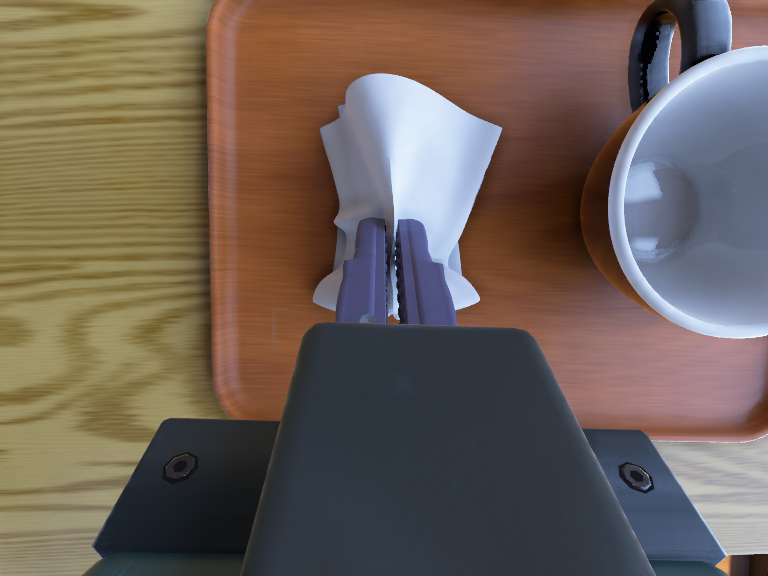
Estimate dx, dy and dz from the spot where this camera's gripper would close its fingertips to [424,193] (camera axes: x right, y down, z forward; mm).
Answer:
(16, -20, 8)

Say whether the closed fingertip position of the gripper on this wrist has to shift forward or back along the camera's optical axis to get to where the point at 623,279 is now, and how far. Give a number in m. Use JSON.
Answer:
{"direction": "back", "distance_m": 0.018}

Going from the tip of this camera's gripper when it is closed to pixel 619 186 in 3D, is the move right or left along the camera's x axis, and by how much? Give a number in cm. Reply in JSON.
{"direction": "right", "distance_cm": 8.1}

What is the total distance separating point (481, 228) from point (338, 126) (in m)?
0.088

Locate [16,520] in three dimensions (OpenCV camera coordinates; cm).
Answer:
(-20.6, 13.0, 21.6)

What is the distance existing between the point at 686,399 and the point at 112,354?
31.4 cm

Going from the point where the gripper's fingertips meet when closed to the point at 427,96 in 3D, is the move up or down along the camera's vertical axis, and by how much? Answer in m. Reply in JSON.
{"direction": "up", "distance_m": 0.056}

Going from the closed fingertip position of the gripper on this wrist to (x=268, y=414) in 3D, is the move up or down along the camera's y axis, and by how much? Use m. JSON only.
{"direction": "down", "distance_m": 0.090}

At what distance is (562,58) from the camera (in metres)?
0.191

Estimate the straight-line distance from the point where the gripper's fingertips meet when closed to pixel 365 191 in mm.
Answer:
31

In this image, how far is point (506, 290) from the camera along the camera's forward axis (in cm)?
20.4

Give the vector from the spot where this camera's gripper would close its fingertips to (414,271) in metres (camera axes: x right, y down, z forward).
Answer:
(0.007, 0.017, -0.042)

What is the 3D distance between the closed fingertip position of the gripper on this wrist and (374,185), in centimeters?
2.6

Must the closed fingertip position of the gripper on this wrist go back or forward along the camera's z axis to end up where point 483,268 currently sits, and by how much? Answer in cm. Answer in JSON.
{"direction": "forward", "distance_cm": 3.5}

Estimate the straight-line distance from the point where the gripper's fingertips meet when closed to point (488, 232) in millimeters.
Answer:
61

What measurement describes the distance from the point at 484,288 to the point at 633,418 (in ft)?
0.365

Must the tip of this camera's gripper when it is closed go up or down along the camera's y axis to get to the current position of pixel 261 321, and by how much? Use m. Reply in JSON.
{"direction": "down", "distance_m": 0.040}

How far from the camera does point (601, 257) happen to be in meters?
0.158

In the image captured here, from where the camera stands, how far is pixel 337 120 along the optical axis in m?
0.187

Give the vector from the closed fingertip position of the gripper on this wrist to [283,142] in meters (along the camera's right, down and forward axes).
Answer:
(-0.053, -0.050, 0.025)
